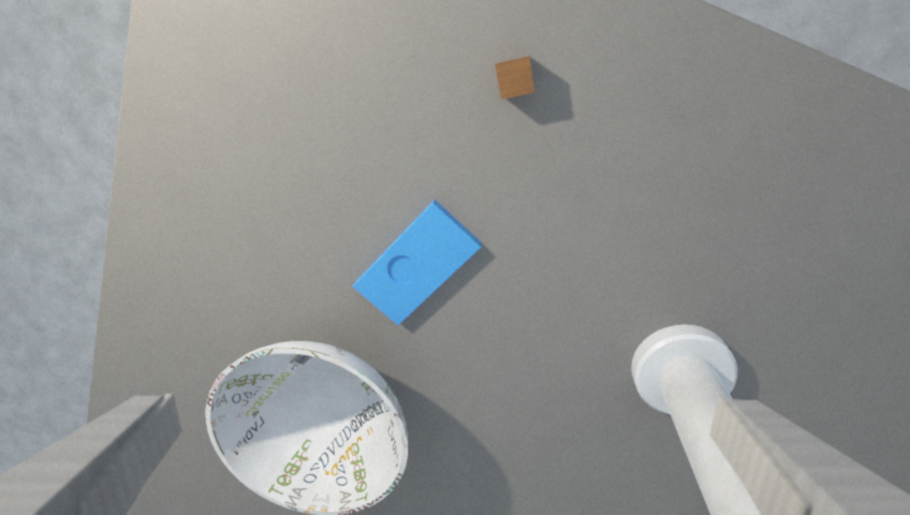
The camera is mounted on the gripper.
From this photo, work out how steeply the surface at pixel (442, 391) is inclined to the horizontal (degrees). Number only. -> 0
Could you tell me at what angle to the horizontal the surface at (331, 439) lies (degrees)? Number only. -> 43
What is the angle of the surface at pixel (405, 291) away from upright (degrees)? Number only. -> 90
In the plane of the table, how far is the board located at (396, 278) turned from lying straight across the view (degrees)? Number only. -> 47
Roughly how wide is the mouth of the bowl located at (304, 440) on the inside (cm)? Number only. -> 18.4
